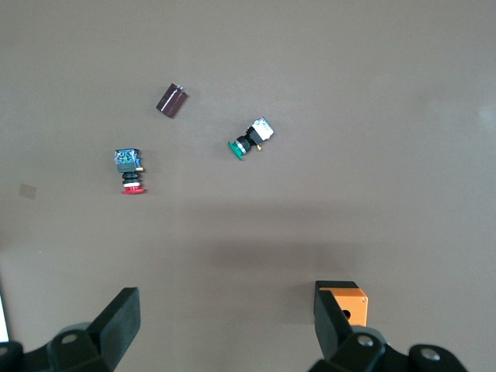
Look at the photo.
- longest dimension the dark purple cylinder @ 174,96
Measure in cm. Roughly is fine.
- 5 cm
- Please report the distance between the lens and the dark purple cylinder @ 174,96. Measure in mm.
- 509 mm
